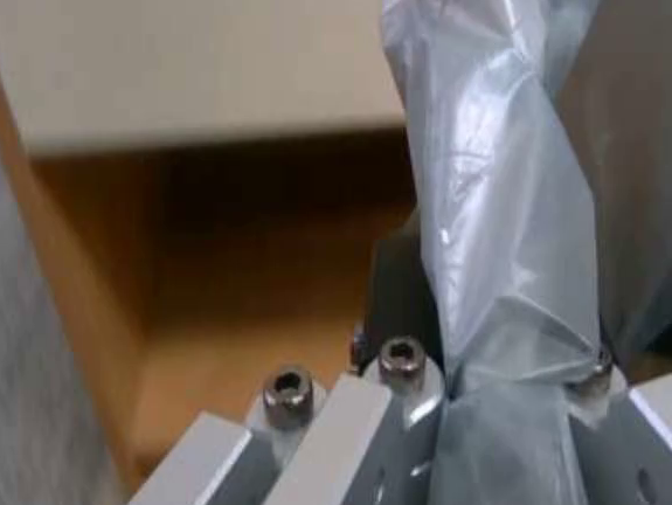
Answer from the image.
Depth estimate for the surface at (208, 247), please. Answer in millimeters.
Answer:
580 millimeters
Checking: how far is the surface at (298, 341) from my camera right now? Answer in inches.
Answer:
20.0 inches
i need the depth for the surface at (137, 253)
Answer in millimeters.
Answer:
498 millimeters
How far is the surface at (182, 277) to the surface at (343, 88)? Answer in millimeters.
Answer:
304 millimeters
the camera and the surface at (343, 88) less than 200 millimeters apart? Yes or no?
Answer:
No
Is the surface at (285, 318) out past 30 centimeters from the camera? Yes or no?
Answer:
Yes
